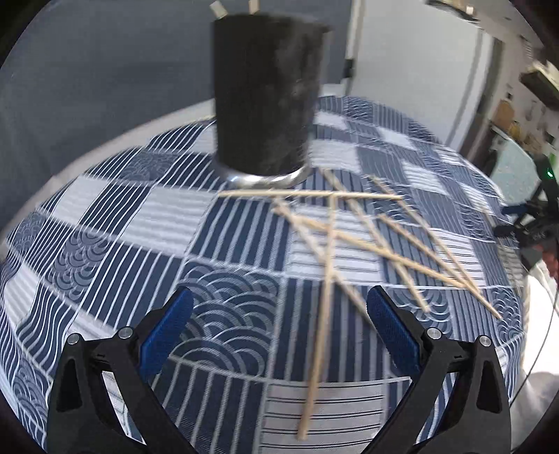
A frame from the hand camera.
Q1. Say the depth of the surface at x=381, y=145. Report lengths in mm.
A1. 321 mm

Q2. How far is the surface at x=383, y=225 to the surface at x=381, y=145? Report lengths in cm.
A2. 20.5 cm

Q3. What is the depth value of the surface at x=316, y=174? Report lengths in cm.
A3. 23.5 cm

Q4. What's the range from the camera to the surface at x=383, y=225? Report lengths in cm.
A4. 19.0 cm

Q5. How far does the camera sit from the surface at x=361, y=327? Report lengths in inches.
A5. 4.9 in

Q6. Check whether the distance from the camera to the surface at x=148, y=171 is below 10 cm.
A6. No

